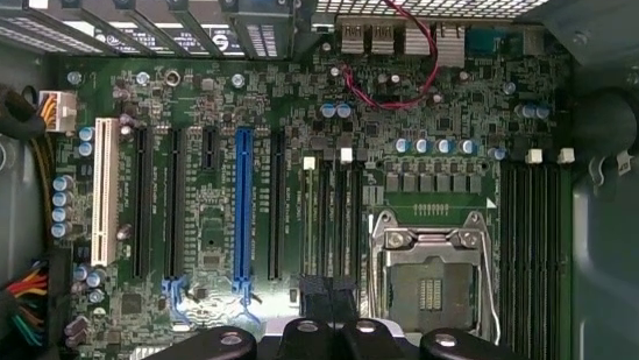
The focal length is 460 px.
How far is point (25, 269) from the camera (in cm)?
26.1
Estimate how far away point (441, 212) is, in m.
0.288
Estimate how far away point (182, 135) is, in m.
0.277
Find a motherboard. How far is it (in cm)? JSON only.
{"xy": [220, 183], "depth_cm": 28.4}
